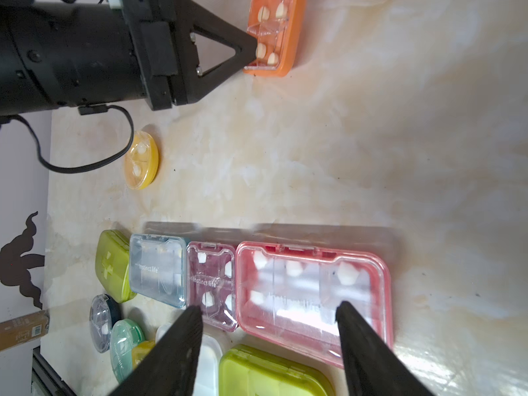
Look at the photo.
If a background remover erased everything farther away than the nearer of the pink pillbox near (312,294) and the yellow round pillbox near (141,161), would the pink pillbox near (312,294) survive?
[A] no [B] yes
B
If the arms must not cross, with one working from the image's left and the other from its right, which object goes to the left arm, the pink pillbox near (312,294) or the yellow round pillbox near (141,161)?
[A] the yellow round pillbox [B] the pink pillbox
A
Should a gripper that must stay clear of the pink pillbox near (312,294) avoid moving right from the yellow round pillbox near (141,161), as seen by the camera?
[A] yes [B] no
A
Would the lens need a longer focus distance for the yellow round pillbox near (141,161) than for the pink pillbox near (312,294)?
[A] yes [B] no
A
